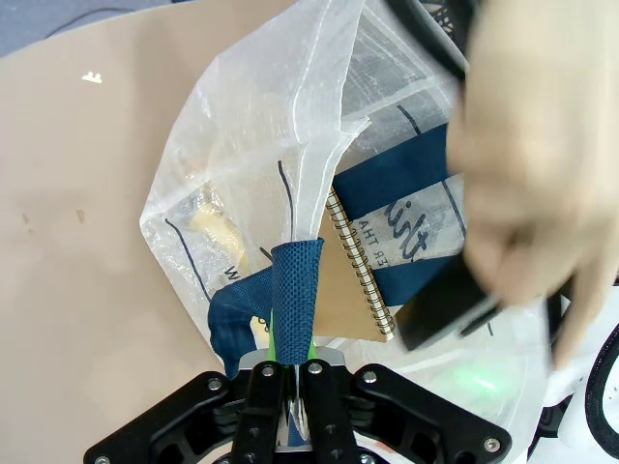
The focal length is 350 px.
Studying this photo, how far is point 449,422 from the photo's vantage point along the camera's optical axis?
8.0cm

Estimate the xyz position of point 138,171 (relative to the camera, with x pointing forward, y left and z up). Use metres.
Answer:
(0.306, 0.155, 0.065)

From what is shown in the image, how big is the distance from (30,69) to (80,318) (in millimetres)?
253

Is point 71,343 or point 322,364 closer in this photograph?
point 322,364

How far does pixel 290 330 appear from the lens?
0.381 ft

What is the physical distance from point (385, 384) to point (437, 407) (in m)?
0.019

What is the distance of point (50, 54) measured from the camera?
25.1cm

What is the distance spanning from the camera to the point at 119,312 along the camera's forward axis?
11.74 inches

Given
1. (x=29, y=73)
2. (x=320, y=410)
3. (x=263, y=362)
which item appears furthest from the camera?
(x=29, y=73)

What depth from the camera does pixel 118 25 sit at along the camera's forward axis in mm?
283

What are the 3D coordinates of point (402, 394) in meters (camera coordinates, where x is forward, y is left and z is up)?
(0.095, -0.030, -0.047)

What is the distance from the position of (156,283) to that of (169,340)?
0.193 ft

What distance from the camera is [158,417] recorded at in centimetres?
8.5

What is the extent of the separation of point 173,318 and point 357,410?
26.5 cm

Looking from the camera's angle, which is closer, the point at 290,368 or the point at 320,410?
the point at 320,410

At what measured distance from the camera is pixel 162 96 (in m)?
0.313

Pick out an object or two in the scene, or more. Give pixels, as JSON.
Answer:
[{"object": "spiral notebook", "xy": [353, 280]}]

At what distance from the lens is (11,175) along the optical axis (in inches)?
9.56
